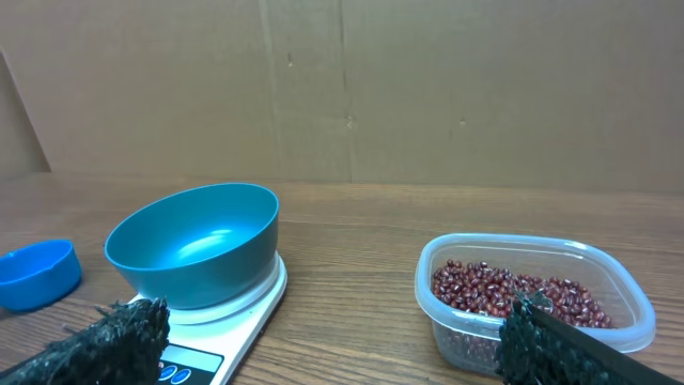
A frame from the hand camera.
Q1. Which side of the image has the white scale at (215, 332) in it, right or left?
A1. left

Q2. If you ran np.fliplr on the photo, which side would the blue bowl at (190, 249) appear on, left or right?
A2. right

